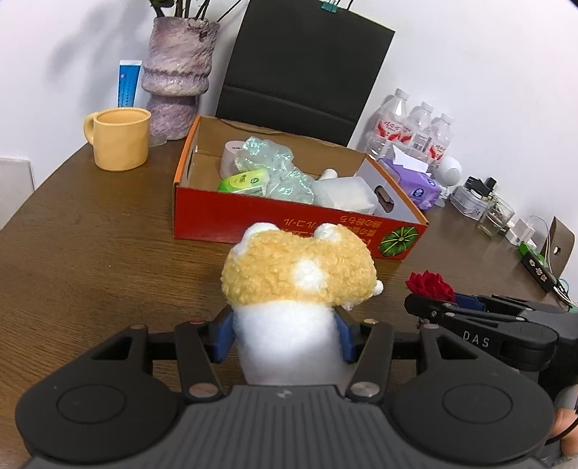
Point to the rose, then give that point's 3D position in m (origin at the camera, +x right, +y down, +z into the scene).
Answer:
[430, 285], at (0.130, 0.046, 0.226)

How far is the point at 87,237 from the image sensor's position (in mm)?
249

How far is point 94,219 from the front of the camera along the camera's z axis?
0.892 feet

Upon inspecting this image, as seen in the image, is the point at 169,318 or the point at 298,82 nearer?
the point at 169,318

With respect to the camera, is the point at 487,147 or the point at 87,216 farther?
the point at 487,147

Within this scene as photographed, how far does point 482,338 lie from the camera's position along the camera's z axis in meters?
0.133

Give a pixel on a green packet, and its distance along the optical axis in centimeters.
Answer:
(245, 180), 35.3 centimeters

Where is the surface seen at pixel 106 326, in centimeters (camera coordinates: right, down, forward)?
(-15.6, 7.7, 18.8)

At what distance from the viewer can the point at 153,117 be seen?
44.9 centimetres

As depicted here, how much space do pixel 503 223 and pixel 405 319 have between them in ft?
1.949

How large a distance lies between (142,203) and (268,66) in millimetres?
302

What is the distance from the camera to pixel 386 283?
0.345m

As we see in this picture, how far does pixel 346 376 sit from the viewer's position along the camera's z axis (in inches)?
4.15

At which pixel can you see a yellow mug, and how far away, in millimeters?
[120,138], 327 millimeters

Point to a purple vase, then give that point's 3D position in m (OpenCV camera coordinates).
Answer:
[177,75], at (-0.192, -0.277, 0.392)

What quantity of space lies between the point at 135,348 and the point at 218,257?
219 mm

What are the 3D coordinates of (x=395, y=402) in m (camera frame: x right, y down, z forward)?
(0.025, 0.039, 0.052)

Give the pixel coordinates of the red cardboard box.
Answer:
(287, 226)

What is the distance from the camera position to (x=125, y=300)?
0.702 feet

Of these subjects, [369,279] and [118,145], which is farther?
[118,145]

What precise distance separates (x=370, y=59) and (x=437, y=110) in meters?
0.299

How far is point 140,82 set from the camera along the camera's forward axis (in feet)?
1.459

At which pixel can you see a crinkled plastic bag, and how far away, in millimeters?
(273, 168), 380 millimeters
